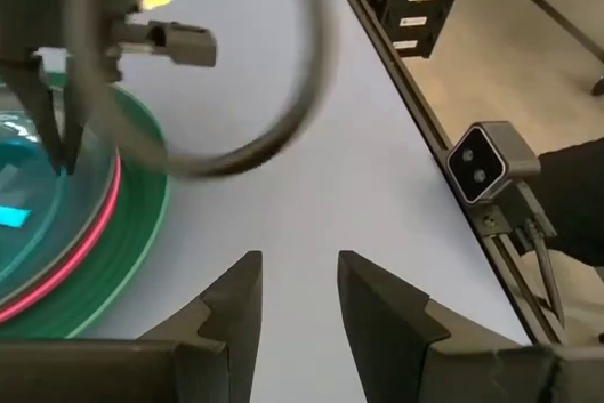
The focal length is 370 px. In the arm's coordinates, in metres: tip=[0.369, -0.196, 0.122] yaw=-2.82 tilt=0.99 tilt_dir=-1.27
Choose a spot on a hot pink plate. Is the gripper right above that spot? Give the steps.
Hot pink plate: at (99, 216)
Spot straight below the gripper: (275, 365)
Error right in the picture: about -0.105 m
Error up in the picture: about 0.073 m
Picture right, in the arm's axes = (cos(yaw), sin(yaw)) = (cos(-2.82), sin(-2.82)) = (-0.949, -0.316)
Picture up, in the arm's axes = (-sin(yaw), cos(yaw)) = (0.316, -0.949)
Move = error right * picture right + error up * picture up = -0.105 * (-0.949, -0.316) + 0.073 * (0.316, -0.949) = (0.123, -0.036) m
Target = tip + move = (0.369, -0.196) + (0.123, -0.036) = (0.492, -0.232) m
Distance to move = sqrt(0.123^2 + (-0.036)^2) = 0.128 m
Lined up (within 0.02 m)? 0.128 >= 0.02, so no
